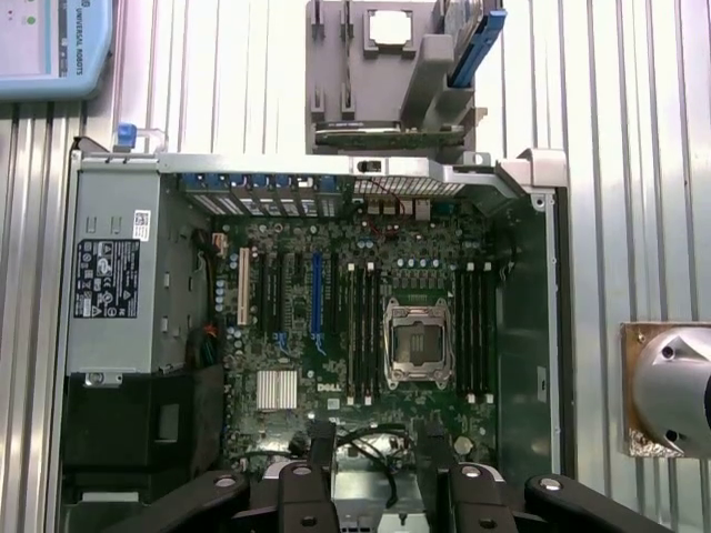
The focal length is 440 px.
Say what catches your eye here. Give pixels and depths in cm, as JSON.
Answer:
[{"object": "holder", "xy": [428, 82], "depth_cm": 45.3}]

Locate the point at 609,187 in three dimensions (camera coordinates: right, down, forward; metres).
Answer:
(0.325, -0.108, 0.554)

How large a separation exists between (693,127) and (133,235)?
68.0 cm

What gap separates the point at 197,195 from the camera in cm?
41.5

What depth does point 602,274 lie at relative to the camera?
543 mm

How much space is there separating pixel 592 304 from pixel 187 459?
0.48 meters

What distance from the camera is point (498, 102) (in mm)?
560

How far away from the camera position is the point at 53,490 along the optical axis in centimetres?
33.5

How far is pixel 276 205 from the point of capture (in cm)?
45.8

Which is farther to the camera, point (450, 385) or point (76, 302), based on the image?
point (450, 385)

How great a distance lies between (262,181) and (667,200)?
51.1 centimetres

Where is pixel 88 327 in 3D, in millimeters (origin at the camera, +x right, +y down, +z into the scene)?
(-213, 44, 347)

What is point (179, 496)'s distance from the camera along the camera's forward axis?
8.5 cm

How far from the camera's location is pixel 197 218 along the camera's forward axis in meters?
0.46

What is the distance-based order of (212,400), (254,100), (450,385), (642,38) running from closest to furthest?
(212,400), (450,385), (254,100), (642,38)

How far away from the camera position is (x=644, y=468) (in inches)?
20.64

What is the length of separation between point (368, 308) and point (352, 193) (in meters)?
0.13

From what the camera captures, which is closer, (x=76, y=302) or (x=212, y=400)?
(x=76, y=302)
